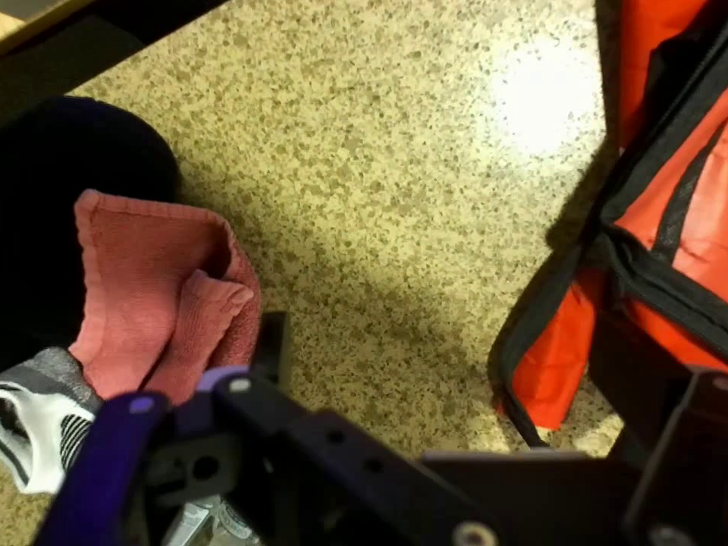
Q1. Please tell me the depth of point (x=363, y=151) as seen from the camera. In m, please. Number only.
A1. 0.354

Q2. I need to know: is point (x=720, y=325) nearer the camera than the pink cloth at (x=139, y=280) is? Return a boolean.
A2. true

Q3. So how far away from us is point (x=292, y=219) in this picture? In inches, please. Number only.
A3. 14.3

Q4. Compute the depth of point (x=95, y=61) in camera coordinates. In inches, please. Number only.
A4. 46.9

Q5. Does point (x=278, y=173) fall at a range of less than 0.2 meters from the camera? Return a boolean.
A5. false

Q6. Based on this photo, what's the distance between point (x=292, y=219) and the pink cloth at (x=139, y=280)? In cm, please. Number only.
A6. 10.3

